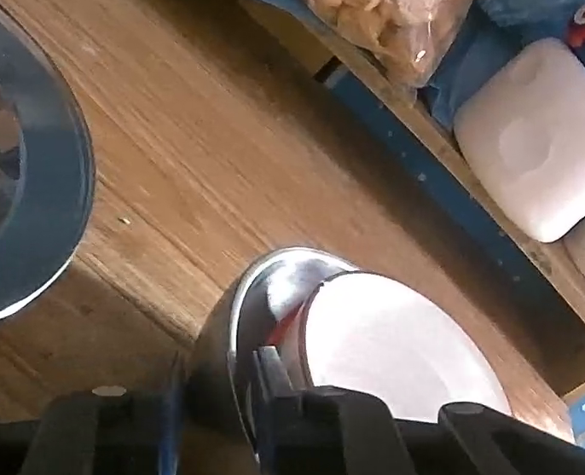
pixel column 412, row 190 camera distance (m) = 0.507
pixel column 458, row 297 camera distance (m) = 0.437
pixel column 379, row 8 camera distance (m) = 0.343
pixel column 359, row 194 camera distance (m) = 0.419
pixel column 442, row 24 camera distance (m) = 0.355
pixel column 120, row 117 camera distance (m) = 0.276
